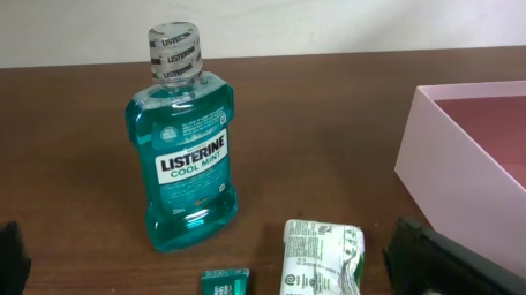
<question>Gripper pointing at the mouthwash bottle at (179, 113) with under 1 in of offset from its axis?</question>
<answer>no</answer>
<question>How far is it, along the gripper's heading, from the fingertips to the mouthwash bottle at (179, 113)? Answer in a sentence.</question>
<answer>To be level with the mouthwash bottle at (179, 113), the gripper must still advance 14.1 cm.</answer>
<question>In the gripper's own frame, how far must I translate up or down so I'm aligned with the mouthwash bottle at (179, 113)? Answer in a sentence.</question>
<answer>The up/down offset of the mouthwash bottle at (179, 113) from the tool axis, in the end effector's frame, is 3.6 cm down.</answer>
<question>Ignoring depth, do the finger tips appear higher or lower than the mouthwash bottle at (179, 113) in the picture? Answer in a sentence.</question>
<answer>The finger tips are lower in the picture.</answer>
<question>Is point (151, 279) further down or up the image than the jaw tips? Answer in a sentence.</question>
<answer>Point (151, 279) is further down in the image.</answer>
